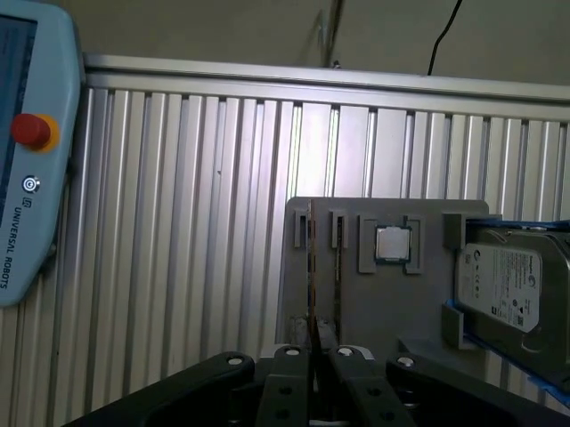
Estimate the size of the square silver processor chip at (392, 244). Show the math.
Physical span ≈ 3.5 cm
Edge pixels: (392, 262), (393, 226)
Span in the image = √((393 − 392)² + (262 − 226)²) = 36 px
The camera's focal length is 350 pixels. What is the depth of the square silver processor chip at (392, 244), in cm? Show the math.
Depth = focal length × physical span / span in the image = 350 × 3.5 / 36 = 34.0 cm
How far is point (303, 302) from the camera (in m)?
0.358
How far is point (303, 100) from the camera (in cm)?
36.6
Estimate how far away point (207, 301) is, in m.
0.368
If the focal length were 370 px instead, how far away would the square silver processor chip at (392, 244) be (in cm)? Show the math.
Depth = focal length × physical span / span in the image = 370 × 3.5 / 36 = 36.0 cm
